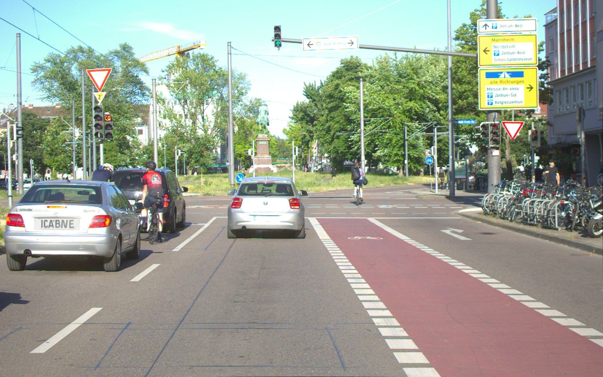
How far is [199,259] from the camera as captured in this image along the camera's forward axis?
1924cm

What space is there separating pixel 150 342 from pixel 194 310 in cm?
215

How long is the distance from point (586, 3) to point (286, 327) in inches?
2802

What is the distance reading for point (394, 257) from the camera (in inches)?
769

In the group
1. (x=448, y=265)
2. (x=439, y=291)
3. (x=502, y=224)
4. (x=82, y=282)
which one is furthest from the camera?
(x=502, y=224)

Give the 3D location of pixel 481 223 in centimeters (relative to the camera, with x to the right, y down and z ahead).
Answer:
(538, 115, 3184)

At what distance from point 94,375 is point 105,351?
3.78 ft

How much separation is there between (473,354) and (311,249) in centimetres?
1241

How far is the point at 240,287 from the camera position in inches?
567

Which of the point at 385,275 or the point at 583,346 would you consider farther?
the point at 385,275

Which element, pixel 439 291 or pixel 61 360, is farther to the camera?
pixel 439 291

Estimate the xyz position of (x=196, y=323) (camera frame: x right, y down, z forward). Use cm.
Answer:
(-106, 142, 1110)

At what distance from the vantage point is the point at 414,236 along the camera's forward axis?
85.2ft

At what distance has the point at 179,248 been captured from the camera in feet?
71.0

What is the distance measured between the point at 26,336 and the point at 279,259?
9152 millimetres

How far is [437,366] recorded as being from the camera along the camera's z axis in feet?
28.3

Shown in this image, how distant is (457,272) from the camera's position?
16.7 m

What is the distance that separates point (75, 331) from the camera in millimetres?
10437

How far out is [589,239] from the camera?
75.4 ft

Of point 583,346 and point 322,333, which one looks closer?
point 583,346

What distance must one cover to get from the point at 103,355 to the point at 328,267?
8.90 meters

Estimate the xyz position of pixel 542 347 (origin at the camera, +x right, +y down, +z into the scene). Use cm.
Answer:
(217, 144, 961)

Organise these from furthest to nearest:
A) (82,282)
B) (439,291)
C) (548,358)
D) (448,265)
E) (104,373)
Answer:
(448,265) → (82,282) → (439,291) → (548,358) → (104,373)
